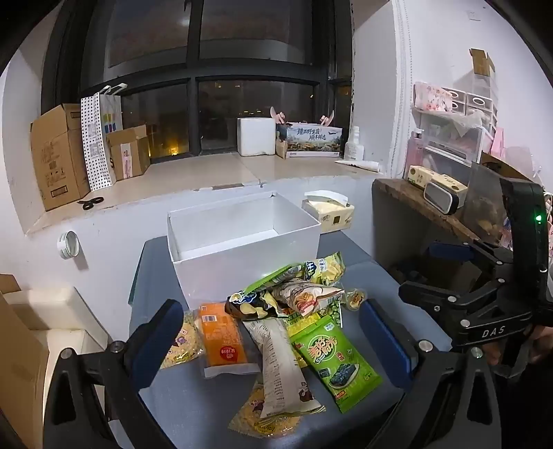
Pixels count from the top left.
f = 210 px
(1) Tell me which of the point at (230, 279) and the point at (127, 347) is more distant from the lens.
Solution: point at (230, 279)
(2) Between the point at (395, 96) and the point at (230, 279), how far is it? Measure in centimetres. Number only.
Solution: 86.2
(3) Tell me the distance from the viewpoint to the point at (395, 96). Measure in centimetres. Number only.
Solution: 58.2
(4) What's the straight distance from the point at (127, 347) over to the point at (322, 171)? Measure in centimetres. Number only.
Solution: 75.6
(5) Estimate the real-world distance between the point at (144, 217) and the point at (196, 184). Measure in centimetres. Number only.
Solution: 18.2
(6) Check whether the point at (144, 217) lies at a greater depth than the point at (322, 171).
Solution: no
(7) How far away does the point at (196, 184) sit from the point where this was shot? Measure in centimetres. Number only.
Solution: 58.6
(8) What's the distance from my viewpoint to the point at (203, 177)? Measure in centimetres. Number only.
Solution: 64.4
